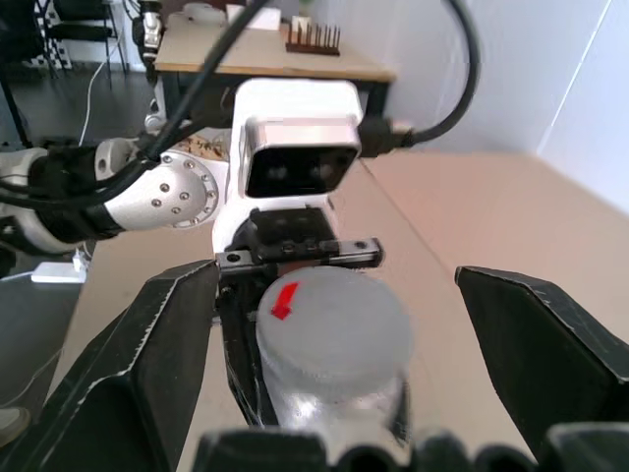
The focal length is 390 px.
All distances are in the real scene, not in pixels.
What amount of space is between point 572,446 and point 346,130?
0.116 metres

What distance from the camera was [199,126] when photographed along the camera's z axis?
0.642ft

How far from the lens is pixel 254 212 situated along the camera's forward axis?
0.175 meters

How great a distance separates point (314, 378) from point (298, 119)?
0.087m

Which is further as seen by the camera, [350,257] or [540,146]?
[540,146]

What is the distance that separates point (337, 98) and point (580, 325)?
0.358 feet

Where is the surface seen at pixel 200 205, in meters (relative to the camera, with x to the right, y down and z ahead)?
(-0.069, -0.019, 0.249)

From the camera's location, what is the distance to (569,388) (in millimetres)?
65

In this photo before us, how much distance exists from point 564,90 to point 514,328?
88.7 centimetres

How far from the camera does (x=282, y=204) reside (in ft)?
0.585

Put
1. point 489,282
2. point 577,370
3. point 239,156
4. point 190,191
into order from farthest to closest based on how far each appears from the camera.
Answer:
1. point 190,191
2. point 239,156
3. point 489,282
4. point 577,370

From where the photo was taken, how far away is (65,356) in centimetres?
31.2

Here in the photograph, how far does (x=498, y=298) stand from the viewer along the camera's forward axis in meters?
0.085

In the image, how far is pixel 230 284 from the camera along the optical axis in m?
0.158

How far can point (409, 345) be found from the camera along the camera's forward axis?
0.356 ft

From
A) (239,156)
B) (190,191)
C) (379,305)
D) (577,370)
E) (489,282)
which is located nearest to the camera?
(577,370)

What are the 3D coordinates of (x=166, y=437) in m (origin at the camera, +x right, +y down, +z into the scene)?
(-0.024, 0.035, 0.066)

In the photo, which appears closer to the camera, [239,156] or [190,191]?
[239,156]

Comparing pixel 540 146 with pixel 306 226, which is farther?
pixel 540 146

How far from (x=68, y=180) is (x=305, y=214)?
0.506ft

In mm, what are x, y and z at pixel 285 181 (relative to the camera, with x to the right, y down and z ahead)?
(-10, -22, 157)

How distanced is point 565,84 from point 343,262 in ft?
2.736

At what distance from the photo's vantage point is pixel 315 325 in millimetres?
111
